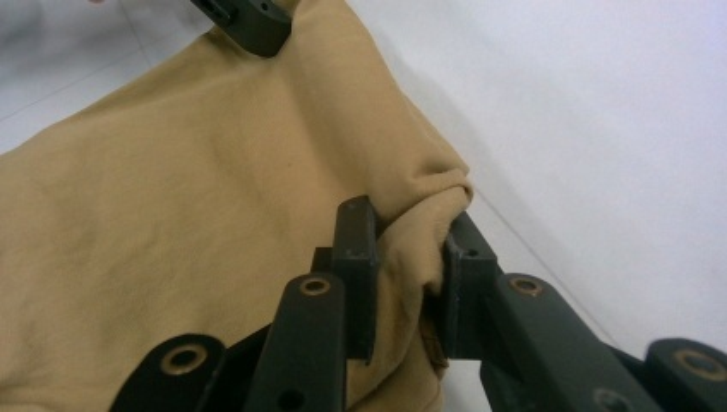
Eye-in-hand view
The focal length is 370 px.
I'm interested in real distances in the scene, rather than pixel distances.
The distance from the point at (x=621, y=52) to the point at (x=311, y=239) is 16.3 centimeters.
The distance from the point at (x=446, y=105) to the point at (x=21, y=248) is 17.2 centimeters.
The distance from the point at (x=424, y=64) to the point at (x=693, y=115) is 11.2 centimeters.
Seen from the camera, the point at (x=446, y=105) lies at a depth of 16.7 centimeters.
